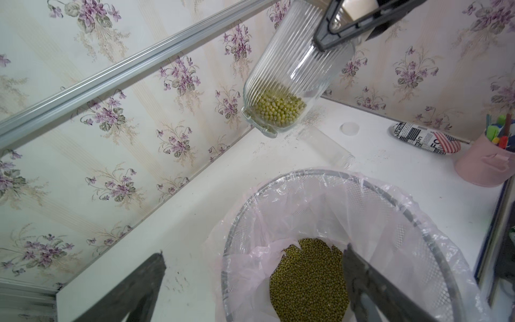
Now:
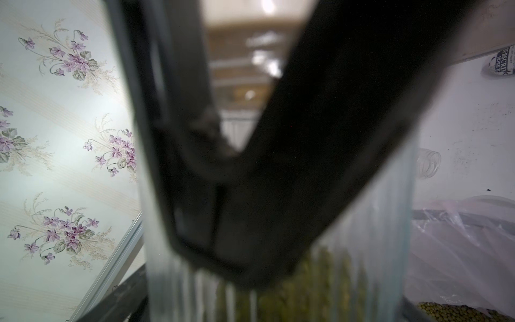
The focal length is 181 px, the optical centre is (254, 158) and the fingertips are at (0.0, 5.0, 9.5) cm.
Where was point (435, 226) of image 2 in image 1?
[350, 184]
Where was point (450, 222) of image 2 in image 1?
[358, 182]
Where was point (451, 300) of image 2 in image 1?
[321, 235]
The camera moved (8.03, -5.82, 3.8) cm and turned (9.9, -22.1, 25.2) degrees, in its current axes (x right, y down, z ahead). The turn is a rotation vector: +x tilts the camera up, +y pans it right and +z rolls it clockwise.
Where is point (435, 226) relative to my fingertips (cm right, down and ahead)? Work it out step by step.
In image 1: (350, 184)
Lens distortion: small
Without the rotation = (350, 184) rotated by (-9.9, 22.1, -25.2) degrees = (484, 151)
Parallax in y = 151 - 226 = -75 px
Pixels from centre = 151 - 158 = -7 px
Depth = (focal length * move down - pixels from centre * move ahead) / parallax = (181 * (-5.82) - (-7) * 3.8) / (-75) = (-1053.42 - (-26.6)) / (-75) = -1026.82 / (-75) = 13.7 cm
Right of the camera ≈ 13.7 cm
Down from the camera ≈ 4.8 cm
Offset = (right, down, depth) - fingertips = (13.7, 4.8, 13.7) - (0.0, 5.0, 9.5) = (13.7, -0.2, 4.2) cm
Between the fingers? no
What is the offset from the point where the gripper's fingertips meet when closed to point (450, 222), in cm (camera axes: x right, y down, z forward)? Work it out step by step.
In image 1: (358, 182)
Lens distortion: small
Without the rotation = (358, 182) rotated by (-9.9, 22.1, -25.2) degrees = (496, 143)
Parallax in y = 143 - 222 = -79 px
Pixels from centre = 143 - 158 = -15 px
Depth = (focal length * move down - pixels from centre * move ahead) / parallax = (181 * (-5.82) - (-15) * 3.8) / (-79) = (-1053.42 - (-57)) / (-79) = -996.42 / (-79) = 12.6 cm
Right of the camera ≈ 13.7 cm
Down from the camera ≈ 4.2 cm
Offset = (right, down, depth) - fingertips = (13.7, 4.2, 12.6) - (0.0, 5.0, 9.5) = (13.7, -0.8, 3.1) cm
Between the fingers? no
